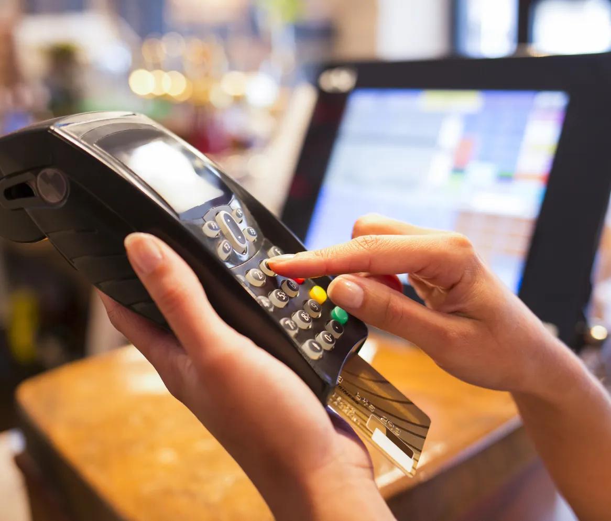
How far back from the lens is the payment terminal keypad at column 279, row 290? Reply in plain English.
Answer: Around 0.349 m.
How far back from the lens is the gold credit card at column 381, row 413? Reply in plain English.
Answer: Around 0.354 m.
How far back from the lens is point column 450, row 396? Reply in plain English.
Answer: Around 0.476 m.
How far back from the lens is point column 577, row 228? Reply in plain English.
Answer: Around 0.457 m.
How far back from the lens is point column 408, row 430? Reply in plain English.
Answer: Around 0.360 m.
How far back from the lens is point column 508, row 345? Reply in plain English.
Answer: Around 0.364 m.
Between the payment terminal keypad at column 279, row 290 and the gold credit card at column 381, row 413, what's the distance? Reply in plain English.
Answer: The distance is about 0.067 m.
